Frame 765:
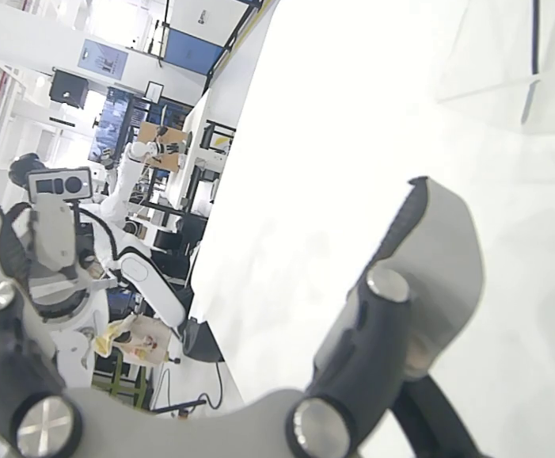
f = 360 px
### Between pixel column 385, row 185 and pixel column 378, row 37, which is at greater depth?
pixel column 378, row 37

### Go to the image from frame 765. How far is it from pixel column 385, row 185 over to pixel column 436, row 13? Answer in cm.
12.2 cm

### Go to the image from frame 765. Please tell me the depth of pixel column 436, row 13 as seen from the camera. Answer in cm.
24.4 cm

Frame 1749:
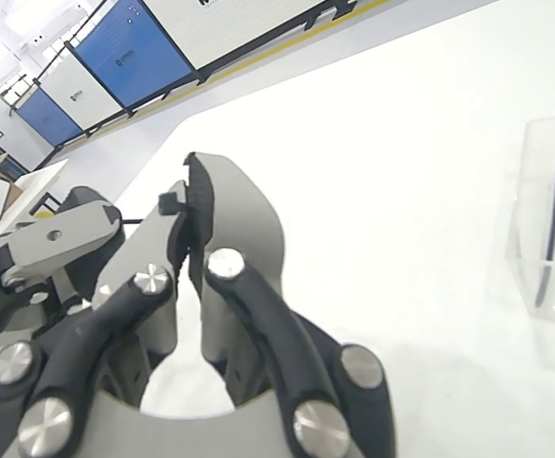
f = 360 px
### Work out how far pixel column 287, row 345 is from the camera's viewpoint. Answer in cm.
7.3 cm

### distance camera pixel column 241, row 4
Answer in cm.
226.7 cm

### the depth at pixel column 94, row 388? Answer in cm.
6.5 cm

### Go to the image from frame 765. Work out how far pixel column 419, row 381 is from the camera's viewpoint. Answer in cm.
9.4 cm

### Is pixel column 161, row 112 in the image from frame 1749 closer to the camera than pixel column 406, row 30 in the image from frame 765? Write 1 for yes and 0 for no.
0

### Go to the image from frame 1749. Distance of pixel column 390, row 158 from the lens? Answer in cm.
31.2 cm

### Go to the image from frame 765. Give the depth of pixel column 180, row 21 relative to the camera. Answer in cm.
362.0 cm

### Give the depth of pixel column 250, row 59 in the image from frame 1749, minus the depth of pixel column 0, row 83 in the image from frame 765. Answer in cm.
-104.7 cm

